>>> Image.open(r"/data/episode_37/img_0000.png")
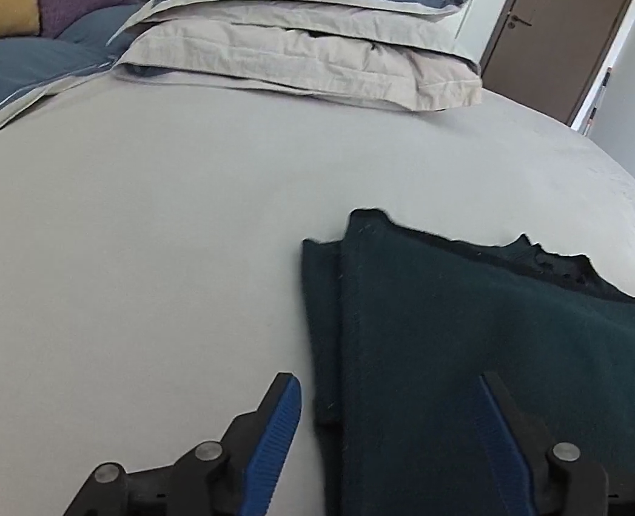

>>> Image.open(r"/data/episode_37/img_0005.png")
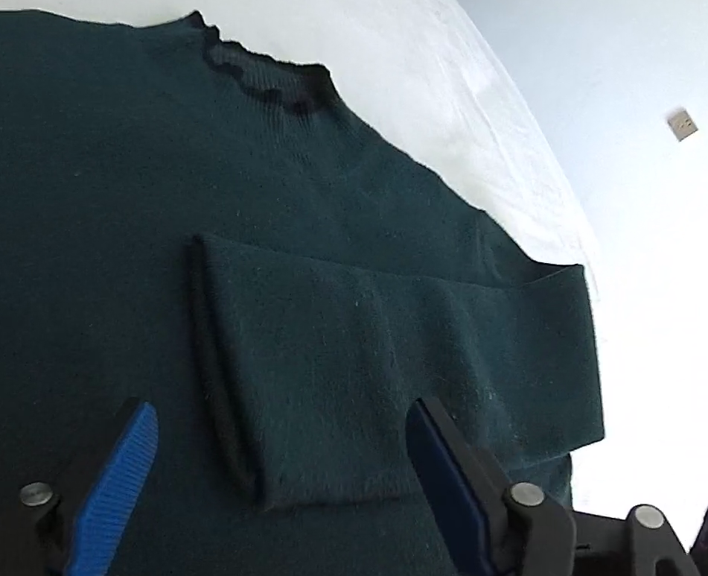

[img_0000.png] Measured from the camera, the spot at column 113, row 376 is 18.5 centimetres away.
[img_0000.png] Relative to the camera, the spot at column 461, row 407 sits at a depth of 19.1 centimetres.
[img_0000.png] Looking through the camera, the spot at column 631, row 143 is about 161.7 centimetres away.
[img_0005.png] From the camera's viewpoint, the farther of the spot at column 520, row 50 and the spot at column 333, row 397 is the spot at column 520, row 50.
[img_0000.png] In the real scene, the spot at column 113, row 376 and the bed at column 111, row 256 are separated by 10.5 centimetres, point to point.
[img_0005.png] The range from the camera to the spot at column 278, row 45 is 29.6 centimetres.
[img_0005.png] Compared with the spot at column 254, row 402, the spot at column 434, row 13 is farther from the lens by 53.1 centimetres.
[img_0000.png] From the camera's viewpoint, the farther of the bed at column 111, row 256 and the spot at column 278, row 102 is the spot at column 278, row 102.
